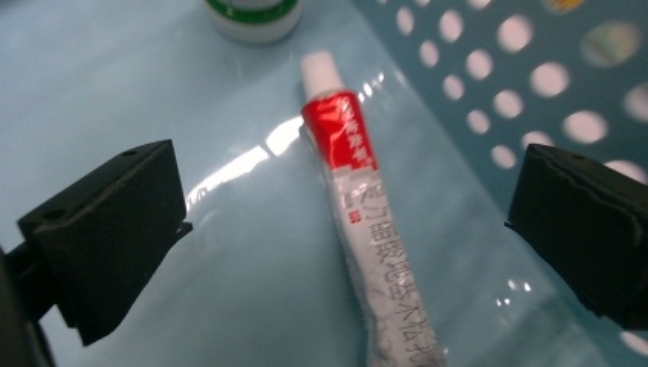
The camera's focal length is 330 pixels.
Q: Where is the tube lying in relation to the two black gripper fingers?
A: The tube is lying on the light blue surface, between the two black gripper fingers.
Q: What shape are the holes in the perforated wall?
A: Round or oval
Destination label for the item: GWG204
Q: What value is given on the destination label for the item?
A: The destination label gives the value GWG204.
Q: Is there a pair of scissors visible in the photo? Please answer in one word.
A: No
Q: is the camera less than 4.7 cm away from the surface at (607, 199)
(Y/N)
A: N
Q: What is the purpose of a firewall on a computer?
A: A firewall monitors network traffic and blocks connections that are not permitted by its rules.
